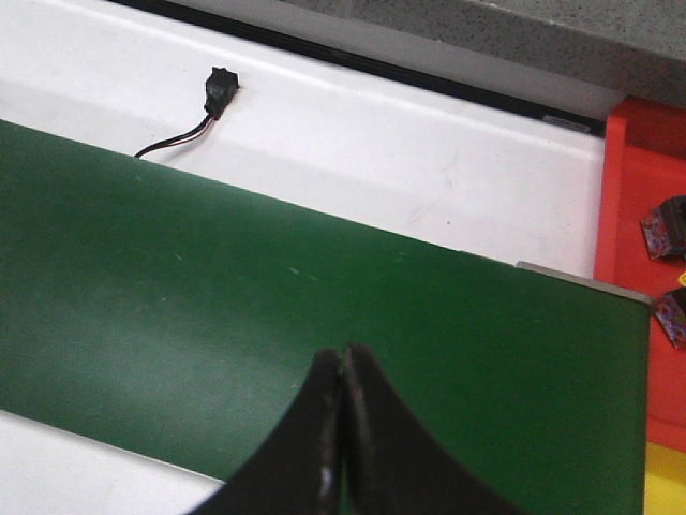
Is the end effector positioned to the right of the red plastic tray at (644, 174)? True or false?
false
The red plastic tray at (644, 174) stays put; to reach it, must the green conveyor belt at (173, 299) move farther from the camera or closer to it?
farther
To drag the green conveyor belt at (173, 299) across to the red plastic tray at (644, 174), does it go up or down in the image?
up
Would the green conveyor belt at (173, 299) have to move left to line up with the gripper? True or false?
false
